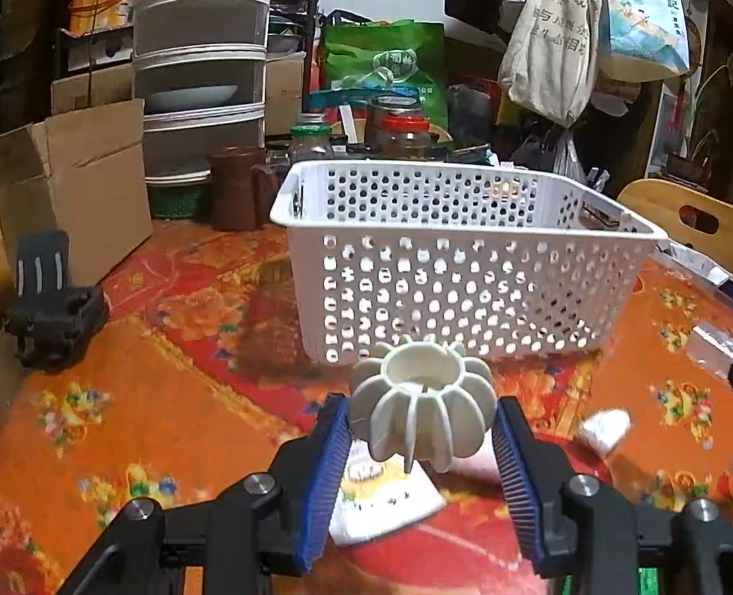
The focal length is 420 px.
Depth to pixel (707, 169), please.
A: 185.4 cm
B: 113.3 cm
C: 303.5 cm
A: 185.4 cm
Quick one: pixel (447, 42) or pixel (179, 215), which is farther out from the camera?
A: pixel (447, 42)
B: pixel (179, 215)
A: pixel (447, 42)
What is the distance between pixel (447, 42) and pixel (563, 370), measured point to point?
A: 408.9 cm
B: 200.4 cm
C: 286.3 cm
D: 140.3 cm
D: 140.3 cm
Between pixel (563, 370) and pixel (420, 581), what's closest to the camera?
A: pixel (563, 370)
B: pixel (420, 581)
B: pixel (420, 581)
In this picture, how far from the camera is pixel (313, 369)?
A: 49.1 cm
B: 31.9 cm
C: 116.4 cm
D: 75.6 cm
B: 31.9 cm
